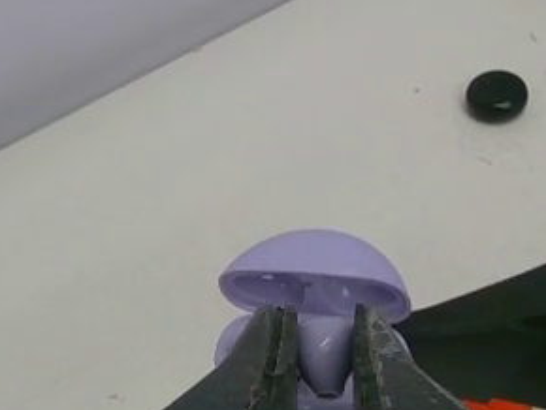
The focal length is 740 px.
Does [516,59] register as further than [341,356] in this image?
Yes

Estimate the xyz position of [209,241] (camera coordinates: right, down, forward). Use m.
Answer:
(-0.047, 0.028, 0.564)

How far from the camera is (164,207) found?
59.5 cm

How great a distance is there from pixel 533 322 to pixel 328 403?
51 millimetres

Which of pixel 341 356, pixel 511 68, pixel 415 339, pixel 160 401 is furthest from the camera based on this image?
pixel 511 68

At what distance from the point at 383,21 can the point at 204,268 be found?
305mm

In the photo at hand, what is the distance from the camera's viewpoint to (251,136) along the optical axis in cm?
62.9

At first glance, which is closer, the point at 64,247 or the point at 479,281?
the point at 479,281

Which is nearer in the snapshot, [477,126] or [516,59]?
[477,126]

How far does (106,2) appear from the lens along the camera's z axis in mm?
679

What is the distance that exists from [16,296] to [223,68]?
276 millimetres

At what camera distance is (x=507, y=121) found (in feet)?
1.906

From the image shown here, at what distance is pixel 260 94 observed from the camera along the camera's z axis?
66.1 centimetres

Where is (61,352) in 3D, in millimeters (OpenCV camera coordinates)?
(-148, 104, 525)

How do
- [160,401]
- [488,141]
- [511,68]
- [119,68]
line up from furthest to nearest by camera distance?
[119,68], [511,68], [488,141], [160,401]

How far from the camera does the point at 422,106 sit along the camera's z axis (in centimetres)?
61.1

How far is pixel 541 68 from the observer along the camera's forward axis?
61.2 centimetres

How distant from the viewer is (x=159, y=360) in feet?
1.655

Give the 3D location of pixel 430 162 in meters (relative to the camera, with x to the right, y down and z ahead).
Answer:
(0.123, -0.033, 0.570)

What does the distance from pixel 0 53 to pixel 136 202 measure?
0.186 meters

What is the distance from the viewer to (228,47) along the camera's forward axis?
0.715m

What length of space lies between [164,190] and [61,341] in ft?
0.480
